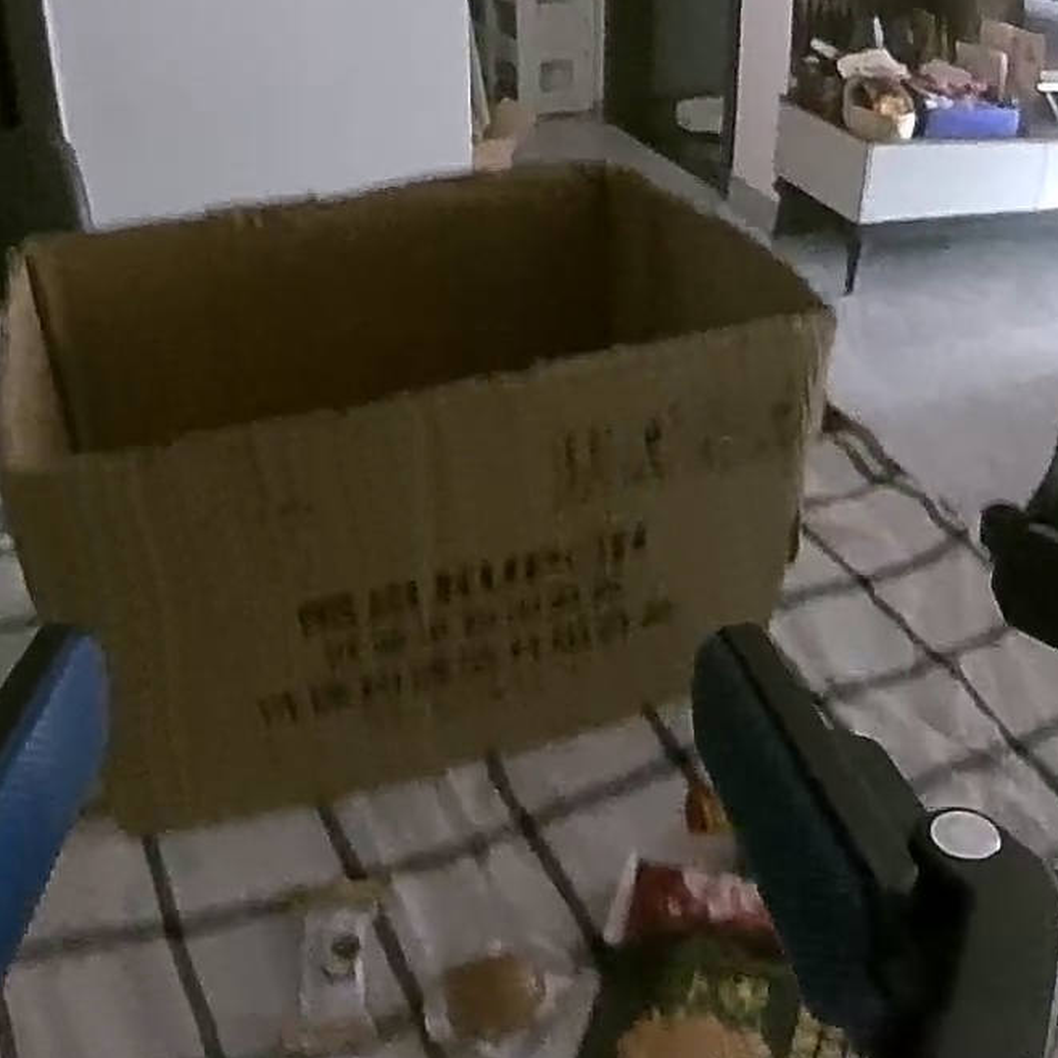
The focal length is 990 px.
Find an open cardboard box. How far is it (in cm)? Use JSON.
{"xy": [413, 496], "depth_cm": 25.0}
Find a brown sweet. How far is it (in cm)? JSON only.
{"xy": [493, 991], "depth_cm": 23.6}
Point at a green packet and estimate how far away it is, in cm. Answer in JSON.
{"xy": [710, 1036], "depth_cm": 21.6}
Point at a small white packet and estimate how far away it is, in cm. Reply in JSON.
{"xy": [335, 955], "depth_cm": 25.2}
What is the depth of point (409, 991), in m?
0.248
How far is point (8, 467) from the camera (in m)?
0.219
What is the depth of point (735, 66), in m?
2.643
